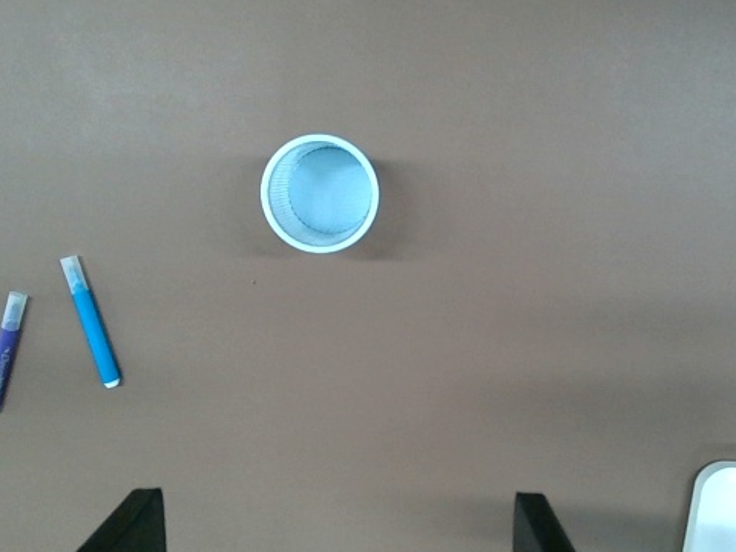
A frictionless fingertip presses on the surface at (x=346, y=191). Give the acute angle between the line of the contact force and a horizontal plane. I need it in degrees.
84°.

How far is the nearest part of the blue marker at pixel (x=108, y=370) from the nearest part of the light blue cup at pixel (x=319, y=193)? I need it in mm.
208 mm.

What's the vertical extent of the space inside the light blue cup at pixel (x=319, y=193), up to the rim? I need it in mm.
91 mm.

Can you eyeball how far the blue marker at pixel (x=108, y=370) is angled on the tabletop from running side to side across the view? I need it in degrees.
74°.

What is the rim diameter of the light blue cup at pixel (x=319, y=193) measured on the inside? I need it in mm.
81 mm.

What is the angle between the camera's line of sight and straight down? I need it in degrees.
10°.

